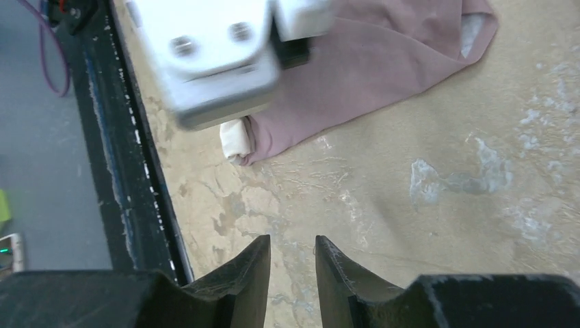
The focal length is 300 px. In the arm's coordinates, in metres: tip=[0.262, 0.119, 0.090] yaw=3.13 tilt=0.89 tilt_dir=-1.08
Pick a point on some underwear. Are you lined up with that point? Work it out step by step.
Underwear: at (383, 76)
Where the gripper would land if lowered straight down: (350, 217)
Offset right in the picture ≈ 0.026 m
Offset up in the picture ≈ 0.100 m
Picture right, in the arm's axes = (cos(yaw), sin(yaw)) = (cos(3.13), sin(3.13)) = (-1.000, 0.012)
Picture up, in the arm's axes = (-sin(yaw), cos(yaw)) = (-0.012, -1.000)
Move = offset right * picture right + offset up * picture up = 0.026 * (-1.000, 0.012) + 0.100 * (-0.012, -1.000) = (-0.027, -0.100) m
Target = tip + move = (0.262, 0.119) + (-0.027, -0.100) = (0.235, 0.019) m
Length of the move = sqrt((-0.027)^2 + (-0.100)^2) = 0.104 m
Lined up (within 0.02 m)? 0.104 >= 0.02, so no
